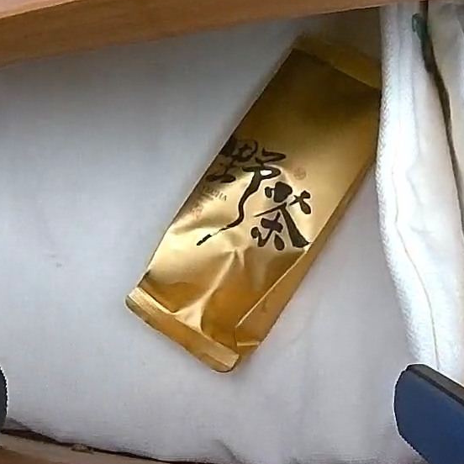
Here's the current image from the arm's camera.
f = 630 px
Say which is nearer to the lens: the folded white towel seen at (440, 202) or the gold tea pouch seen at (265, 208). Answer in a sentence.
Of the folded white towel seen at (440, 202) and the gold tea pouch seen at (265, 208), the shallower in depth is the folded white towel.
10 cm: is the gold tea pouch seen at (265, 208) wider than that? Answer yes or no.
No.
